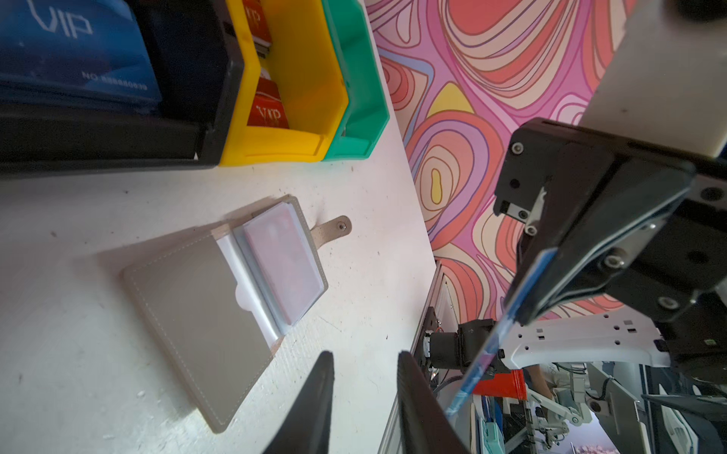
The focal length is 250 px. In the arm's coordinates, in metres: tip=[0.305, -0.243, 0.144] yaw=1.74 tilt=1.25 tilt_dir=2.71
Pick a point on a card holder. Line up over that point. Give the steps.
Card holder: at (188, 314)
Where the gripper would land: (192, 363)
Error right in the picture ≈ -0.007 m
Error up in the picture ≈ 0.025 m
Picture right, in the arm's axes = (cos(yaw), sin(yaw)) = (cos(1.74), sin(1.74)) = (-0.168, 0.986)
Picture up, in the arm's axes = (-sin(yaw), cos(yaw)) = (-0.986, -0.168)
Move = error right × picture right + error up × picture up = -0.007 × (-0.168, 0.986) + 0.025 × (-0.986, -0.168) = (-0.023, -0.011) m
New position = tip + move = (0.305, -0.243) + (-0.023, -0.011) = (0.282, -0.254) m
Length of the move = √((-0.023)² + (-0.011)²) = 0.025 m
Lined up before the move (within 0.02 m)? 0.025 ≥ 0.02, so no
